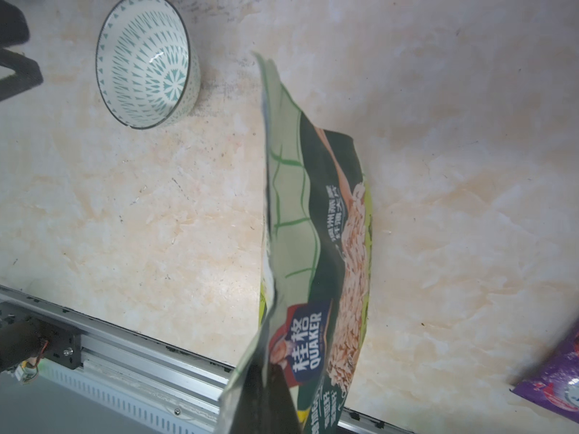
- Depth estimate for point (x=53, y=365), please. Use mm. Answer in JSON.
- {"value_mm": 402}
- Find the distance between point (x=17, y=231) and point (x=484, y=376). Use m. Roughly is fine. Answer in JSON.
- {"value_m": 0.70}
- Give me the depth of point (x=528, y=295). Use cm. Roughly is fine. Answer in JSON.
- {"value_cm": 23}
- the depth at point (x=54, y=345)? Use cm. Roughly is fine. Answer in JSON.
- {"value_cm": 38}
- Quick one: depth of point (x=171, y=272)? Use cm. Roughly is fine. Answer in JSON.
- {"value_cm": 33}
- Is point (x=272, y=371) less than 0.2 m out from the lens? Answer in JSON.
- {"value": true}
